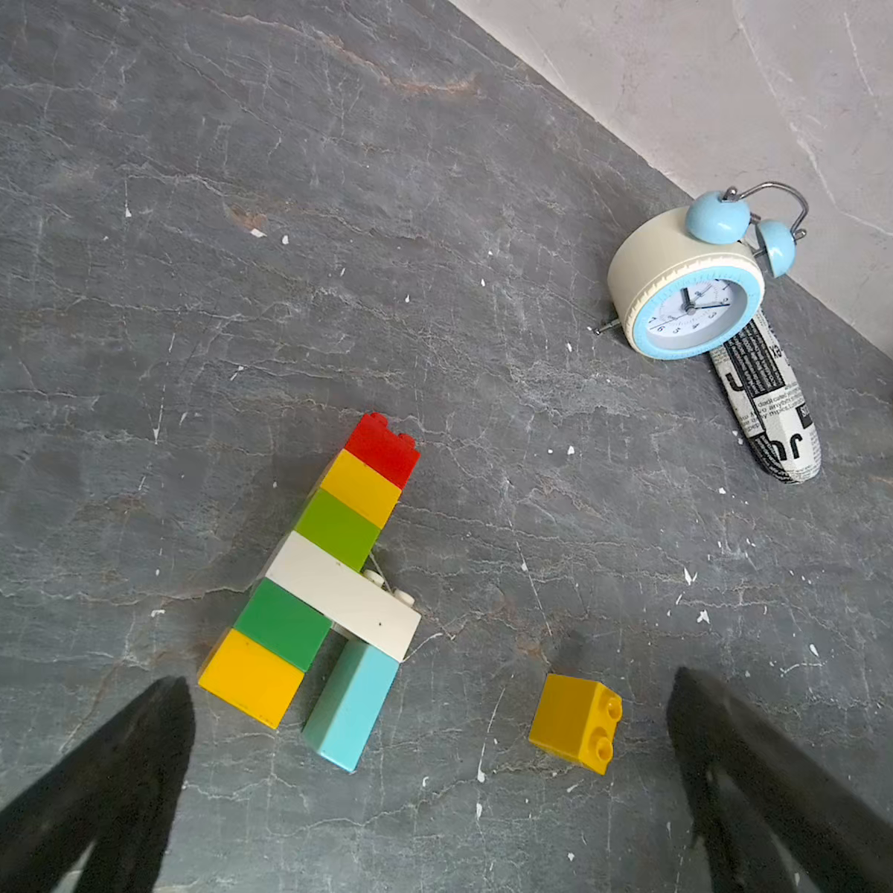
1. After trading the spots of the lego assembly and the loose yellow brick at (577,722), which way would the loose yellow brick at (577,722) have moved in the picture, right or left?
left
2. Moving from the loose yellow brick at (577,722) to the lego assembly, does the horizontal pixel coordinate increase?
no
3. Trimming the picture strip by strip from its bottom, does the loose yellow brick at (577,722) survive longer than the lego assembly?
no
